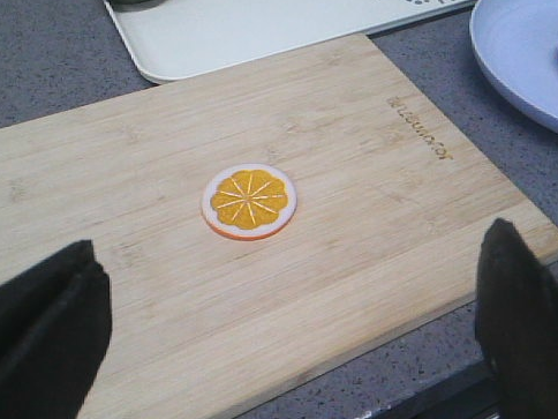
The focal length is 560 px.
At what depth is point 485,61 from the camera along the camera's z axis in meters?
0.407

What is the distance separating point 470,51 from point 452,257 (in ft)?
0.753

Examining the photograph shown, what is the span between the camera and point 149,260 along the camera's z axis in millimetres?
321

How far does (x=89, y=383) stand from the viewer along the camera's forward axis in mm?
100

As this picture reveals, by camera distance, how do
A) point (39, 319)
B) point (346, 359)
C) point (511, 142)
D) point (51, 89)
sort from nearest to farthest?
point (39, 319), point (346, 359), point (511, 142), point (51, 89)

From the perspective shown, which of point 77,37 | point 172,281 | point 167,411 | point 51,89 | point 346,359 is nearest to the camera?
point 167,411

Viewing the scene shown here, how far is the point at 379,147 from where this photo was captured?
0.374 m

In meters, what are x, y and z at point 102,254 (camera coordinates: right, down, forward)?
(-0.098, 0.024, 0.323)

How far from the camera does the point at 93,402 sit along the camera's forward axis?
0.274 metres

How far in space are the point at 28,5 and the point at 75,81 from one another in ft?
0.438

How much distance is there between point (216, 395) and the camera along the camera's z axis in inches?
10.84

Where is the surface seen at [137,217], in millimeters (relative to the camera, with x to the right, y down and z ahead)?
(-83, 4, 340)

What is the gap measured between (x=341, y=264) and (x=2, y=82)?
0.307 meters

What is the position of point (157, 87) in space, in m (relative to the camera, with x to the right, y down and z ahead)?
(-0.089, -0.090, 0.416)

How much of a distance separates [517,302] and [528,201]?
274 mm

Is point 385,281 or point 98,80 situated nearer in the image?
point 385,281

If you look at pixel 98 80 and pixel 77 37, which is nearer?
pixel 98 80

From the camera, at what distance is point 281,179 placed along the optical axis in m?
0.354

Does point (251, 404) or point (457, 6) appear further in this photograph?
point (457, 6)

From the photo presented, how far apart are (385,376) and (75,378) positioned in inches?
8.71

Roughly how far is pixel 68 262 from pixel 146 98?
1.094ft

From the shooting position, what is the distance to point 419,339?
0.302 meters

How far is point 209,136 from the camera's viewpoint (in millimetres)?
383
